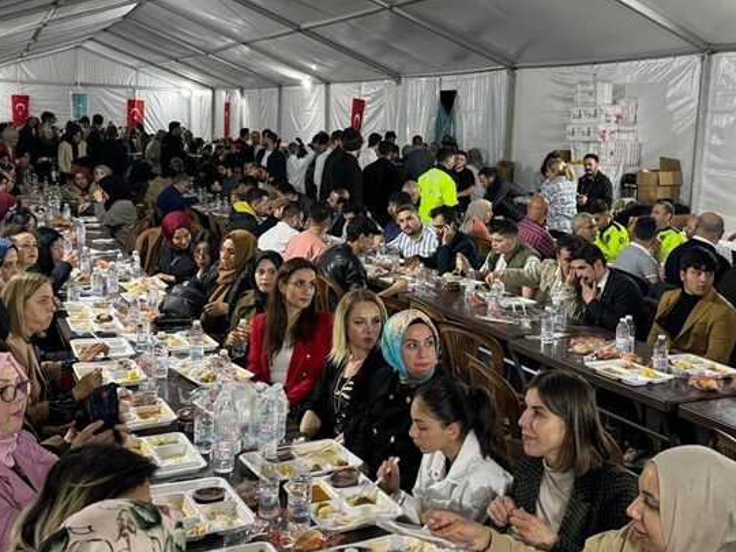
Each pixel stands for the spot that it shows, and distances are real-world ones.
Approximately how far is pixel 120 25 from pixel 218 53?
107 inches

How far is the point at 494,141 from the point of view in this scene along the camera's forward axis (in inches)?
569

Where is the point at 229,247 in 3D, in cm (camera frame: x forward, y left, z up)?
(601, 93, 19)

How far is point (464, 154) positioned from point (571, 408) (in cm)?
952

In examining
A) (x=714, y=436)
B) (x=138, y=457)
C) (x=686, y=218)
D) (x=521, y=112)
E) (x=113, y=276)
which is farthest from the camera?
(x=521, y=112)

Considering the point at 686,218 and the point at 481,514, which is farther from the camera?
the point at 686,218

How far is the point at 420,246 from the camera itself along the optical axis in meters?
8.54

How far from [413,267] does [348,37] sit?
8426 mm

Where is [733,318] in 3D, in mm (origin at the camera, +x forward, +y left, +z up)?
(5210, -2154, -249)

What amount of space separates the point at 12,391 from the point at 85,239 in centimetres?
642

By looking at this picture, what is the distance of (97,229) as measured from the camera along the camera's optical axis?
10184 mm

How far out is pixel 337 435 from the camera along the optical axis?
3.98m

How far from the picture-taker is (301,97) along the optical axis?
72.0ft

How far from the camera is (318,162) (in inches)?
595

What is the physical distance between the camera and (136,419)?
3757mm

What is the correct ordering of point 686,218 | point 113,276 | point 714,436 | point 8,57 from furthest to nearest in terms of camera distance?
point 8,57 → point 686,218 → point 113,276 → point 714,436

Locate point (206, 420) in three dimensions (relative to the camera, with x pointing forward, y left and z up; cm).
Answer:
(359, 65, -58)

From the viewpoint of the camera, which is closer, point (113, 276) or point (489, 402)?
point (489, 402)

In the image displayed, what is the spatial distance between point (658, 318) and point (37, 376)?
3.66 meters

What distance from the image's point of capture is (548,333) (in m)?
5.53

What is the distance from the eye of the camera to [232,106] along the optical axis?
27364mm

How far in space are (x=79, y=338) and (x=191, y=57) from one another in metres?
19.3

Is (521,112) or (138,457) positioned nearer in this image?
(138,457)
